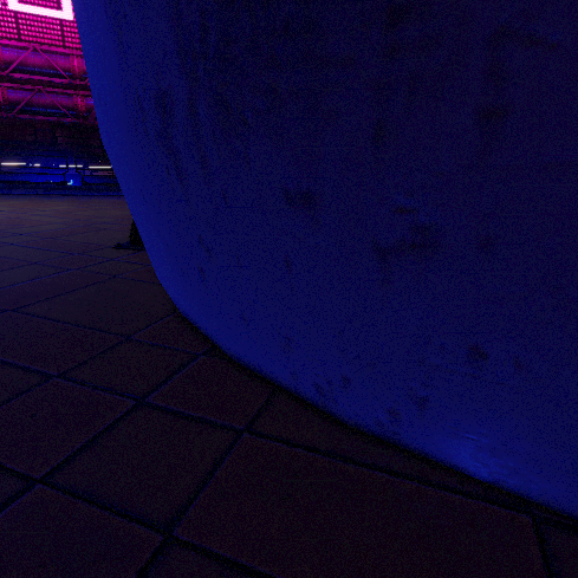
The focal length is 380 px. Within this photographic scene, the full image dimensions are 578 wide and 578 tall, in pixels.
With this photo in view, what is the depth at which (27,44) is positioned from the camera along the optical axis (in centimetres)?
2768

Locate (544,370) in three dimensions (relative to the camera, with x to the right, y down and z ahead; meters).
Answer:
(0.54, 0.18, 0.82)

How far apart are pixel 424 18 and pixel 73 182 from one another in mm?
26402

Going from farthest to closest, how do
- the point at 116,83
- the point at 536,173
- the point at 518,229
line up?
the point at 116,83, the point at 518,229, the point at 536,173

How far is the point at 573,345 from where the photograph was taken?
76cm

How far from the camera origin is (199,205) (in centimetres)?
128

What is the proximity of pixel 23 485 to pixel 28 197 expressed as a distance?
9.53 metres

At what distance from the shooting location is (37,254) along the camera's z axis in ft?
11.7

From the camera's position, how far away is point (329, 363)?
118cm

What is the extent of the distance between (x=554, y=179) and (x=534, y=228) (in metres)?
0.09

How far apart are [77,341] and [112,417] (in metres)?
0.75

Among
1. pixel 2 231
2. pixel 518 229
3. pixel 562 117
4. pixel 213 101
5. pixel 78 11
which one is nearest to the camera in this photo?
pixel 562 117

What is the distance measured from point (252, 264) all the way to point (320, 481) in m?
0.70

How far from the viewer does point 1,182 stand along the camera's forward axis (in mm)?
11998

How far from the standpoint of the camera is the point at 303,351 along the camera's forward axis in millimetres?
1249

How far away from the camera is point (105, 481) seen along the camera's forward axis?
1.04 metres

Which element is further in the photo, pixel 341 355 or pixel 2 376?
pixel 2 376

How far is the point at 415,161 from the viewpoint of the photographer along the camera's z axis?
0.76 m

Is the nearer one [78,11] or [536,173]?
[536,173]

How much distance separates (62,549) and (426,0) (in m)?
1.34

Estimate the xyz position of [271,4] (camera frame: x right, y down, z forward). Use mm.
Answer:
(-39, -578, 826)

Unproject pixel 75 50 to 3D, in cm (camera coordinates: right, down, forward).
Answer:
(-1581, -1740, 2889)

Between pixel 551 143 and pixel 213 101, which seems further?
pixel 213 101
